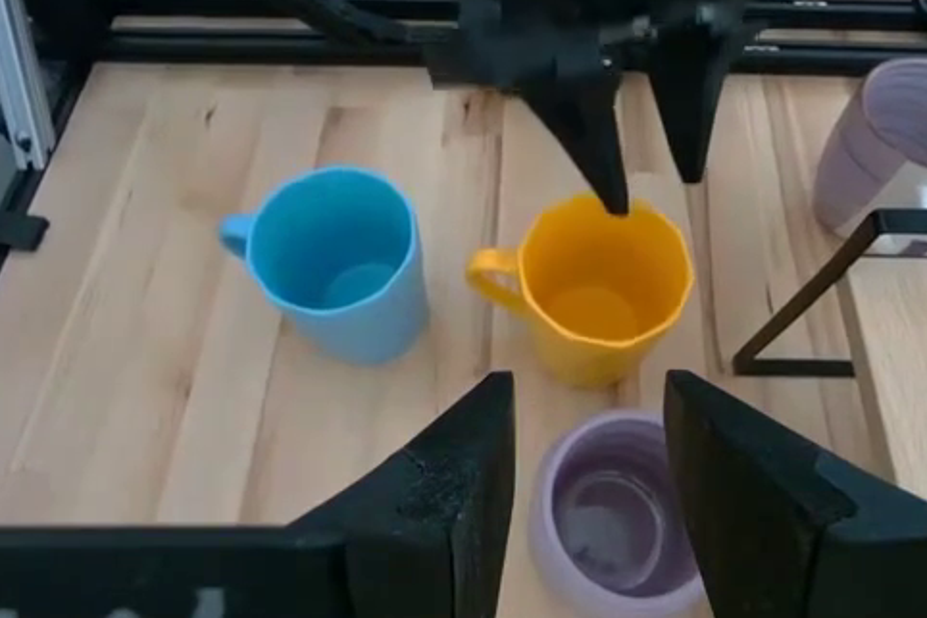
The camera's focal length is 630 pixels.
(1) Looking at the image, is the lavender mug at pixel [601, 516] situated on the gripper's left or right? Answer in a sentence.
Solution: From the hand's current position, the lavender mug at pixel [601, 516] is to the right.
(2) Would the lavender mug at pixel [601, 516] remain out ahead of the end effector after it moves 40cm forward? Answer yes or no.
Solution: no
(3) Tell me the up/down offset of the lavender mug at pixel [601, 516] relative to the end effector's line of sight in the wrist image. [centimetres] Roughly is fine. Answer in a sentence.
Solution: The gripper's vertical error to the lavender mug at pixel [601, 516], expressed in its own frame, is 19cm down.
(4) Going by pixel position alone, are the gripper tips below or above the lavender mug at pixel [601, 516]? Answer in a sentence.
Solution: In the picture, the gripper tips are above the lavender mug at pixel [601, 516].
